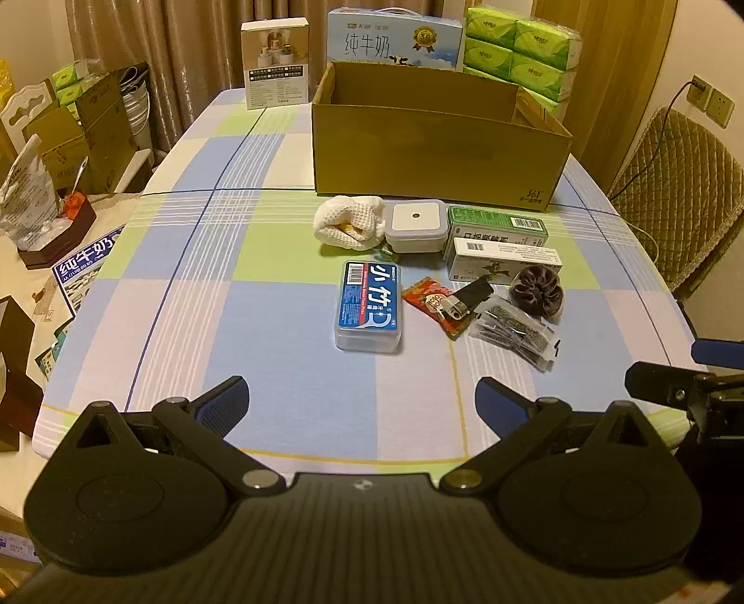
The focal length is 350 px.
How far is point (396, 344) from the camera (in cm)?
29.3
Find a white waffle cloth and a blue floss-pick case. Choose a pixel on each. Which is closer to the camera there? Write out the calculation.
White waffle cloth: at (349, 221), depth ≈ 35.8 cm
Blue floss-pick case: at (370, 306), depth ≈ 29.4 cm
Compare the depths: 29.4 < 35.8
Answer: blue floss-pick case
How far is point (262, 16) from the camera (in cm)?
106.6
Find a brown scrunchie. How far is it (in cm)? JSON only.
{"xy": [537, 290], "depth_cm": 32.2}
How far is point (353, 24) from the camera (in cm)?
53.9
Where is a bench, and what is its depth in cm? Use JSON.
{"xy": [186, 297], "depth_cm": 32.8}
